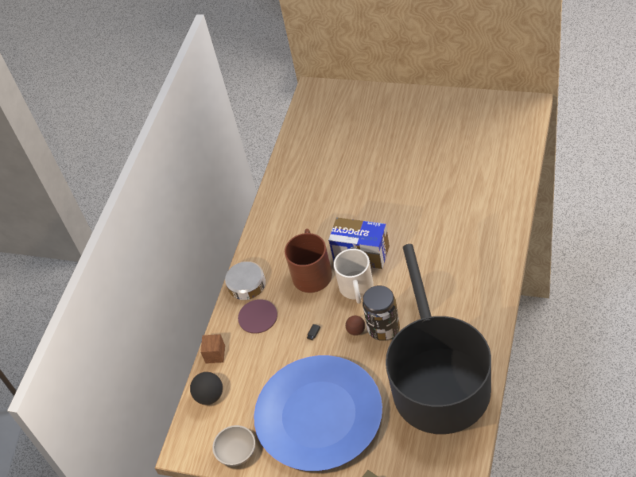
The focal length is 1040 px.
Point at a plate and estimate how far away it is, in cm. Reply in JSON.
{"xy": [318, 413], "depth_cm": 206.4}
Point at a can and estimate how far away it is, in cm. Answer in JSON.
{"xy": [245, 281], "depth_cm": 225.6}
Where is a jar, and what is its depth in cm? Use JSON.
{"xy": [381, 312], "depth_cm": 206.8}
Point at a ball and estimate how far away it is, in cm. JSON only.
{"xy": [354, 325], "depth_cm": 213.8}
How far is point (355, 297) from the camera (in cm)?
222.0
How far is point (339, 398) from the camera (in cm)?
207.7
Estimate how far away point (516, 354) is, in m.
3.077
